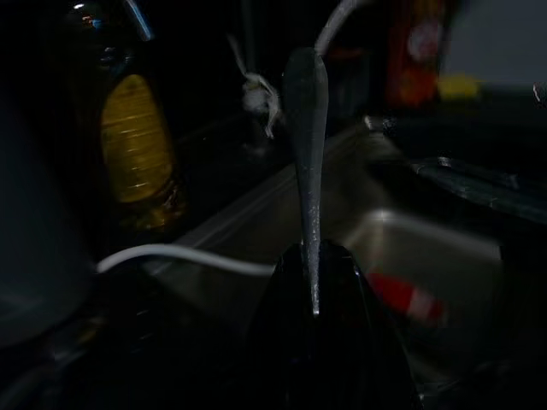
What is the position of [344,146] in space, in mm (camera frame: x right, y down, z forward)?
(106, -96, 601)

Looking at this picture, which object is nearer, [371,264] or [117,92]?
[117,92]

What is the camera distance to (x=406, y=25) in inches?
24.07

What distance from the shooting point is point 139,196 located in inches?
14.57

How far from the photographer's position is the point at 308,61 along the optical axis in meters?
0.11

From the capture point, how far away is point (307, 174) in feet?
0.30

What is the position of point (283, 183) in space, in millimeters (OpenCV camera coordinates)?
(2, -27, 487)

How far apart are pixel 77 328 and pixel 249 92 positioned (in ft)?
1.11

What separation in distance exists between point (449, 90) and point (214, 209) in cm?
52.9

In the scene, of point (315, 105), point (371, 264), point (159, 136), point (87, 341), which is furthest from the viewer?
point (371, 264)

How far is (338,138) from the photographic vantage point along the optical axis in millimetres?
609

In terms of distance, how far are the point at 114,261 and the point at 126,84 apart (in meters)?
0.16

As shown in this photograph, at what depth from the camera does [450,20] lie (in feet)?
2.09

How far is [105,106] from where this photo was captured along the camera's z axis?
0.32 m

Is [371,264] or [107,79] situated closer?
[107,79]

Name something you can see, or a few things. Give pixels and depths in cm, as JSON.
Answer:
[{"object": "metal spoon", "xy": [306, 129], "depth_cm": 9.7}]

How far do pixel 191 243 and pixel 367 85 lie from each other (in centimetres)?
49.9

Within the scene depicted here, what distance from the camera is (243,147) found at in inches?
20.43
